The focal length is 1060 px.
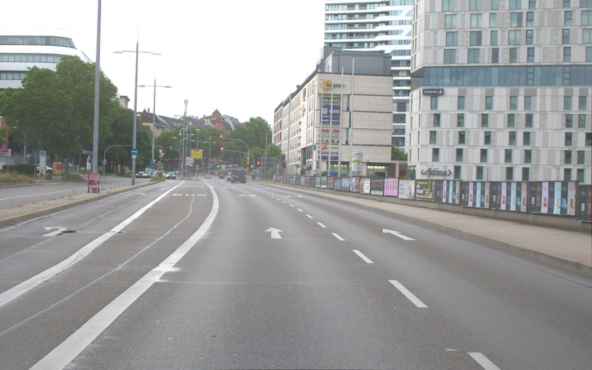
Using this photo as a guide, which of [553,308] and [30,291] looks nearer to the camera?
[553,308]

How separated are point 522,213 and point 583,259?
42.5 feet

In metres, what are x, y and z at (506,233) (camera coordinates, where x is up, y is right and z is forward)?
(-1.34, 5.53, 27.51)

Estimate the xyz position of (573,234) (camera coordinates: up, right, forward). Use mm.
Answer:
(-1355, 7195, 27209)

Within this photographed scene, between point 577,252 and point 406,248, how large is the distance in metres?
3.77

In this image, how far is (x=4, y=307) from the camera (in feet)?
39.6

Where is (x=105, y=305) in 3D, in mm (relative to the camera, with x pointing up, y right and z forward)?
(-1447, -2224, 12445)

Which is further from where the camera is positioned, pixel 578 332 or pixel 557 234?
pixel 557 234

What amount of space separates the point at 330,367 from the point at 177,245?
14.5 metres

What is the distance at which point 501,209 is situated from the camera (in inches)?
1338

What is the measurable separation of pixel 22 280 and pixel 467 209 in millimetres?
25558

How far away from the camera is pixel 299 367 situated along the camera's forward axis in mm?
8586

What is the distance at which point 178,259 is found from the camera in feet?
63.0

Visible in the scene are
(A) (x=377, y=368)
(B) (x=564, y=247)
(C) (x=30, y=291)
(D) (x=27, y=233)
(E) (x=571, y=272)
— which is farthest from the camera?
(D) (x=27, y=233)

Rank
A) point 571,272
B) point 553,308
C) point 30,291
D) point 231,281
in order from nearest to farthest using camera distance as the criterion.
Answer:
1. point 553,308
2. point 30,291
3. point 231,281
4. point 571,272

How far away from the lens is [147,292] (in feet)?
45.3

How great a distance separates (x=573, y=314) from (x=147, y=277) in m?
6.44

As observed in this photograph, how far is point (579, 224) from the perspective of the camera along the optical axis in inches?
1059

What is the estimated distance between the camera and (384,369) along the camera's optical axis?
8651mm

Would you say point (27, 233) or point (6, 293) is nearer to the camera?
point (6, 293)

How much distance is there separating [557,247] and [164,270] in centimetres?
901

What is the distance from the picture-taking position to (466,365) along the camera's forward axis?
880 centimetres

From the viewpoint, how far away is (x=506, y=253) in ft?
72.7
